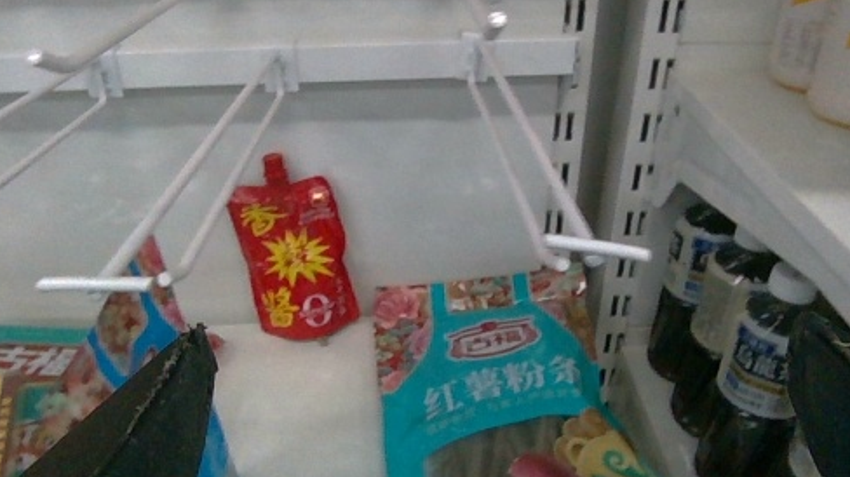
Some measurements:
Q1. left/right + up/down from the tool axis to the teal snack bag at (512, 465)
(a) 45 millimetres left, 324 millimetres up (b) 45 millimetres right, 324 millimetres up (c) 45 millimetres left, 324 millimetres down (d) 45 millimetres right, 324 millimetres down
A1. (d)

